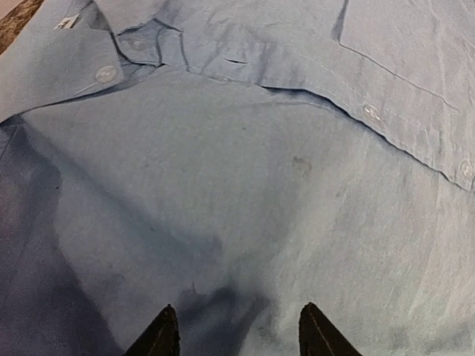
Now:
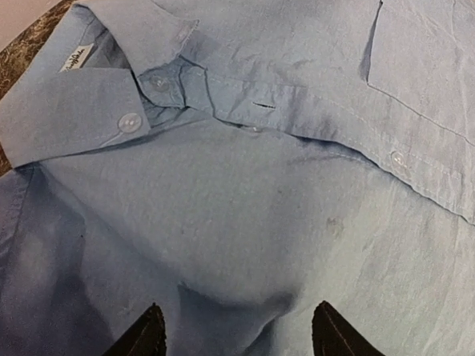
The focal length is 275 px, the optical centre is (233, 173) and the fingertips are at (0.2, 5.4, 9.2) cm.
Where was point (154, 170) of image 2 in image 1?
[124, 112]
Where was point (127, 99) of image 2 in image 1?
[105, 55]
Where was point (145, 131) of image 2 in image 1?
[119, 80]
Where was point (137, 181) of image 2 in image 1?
[108, 122]
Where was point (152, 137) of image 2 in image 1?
[126, 87]
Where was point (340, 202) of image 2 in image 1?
[308, 143]
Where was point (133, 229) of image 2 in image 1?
[101, 165]
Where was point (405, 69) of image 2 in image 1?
[380, 33]
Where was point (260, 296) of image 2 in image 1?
[222, 229]
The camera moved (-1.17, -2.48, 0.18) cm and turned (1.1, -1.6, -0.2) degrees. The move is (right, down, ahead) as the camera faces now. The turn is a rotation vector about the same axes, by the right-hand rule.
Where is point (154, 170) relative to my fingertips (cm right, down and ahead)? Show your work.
Same point in image 1: (124, 112)
Lens distortion: too large to triangulate
Estimated depth ≈ 11.6 cm
Right of the camera = (x - centre x) × depth / focal length = (154 - 233) × 11.6 / 275 = -3.3 cm
Down from the camera = (y - centre y) × depth / focal length = (170 - 173) × 11.6 / 275 = -0.1 cm
From the fingertips = (right, down, depth) - fingertips = (-3.3, -0.1, 11.6) - (0.2, 5.4, 9.2) = (-3.5, -5.5, 2.4) cm
Is that point where the fingertips would close? no
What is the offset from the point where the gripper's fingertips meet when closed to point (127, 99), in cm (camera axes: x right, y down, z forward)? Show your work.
Same point in image 1: (105, 55)
Lens distortion: too large to triangulate
Estimated depth ≈ 13.3 cm
Right of the camera ≈ -5.5 cm
Down from the camera ≈ -3.8 cm
From the fingertips = (right, down, depth) - fingertips = (-5.5, -3.8, 13.3) - (0.2, 5.4, 9.2) = (-5.7, -9.2, 4.1) cm
Is that point where the fingertips would close? no
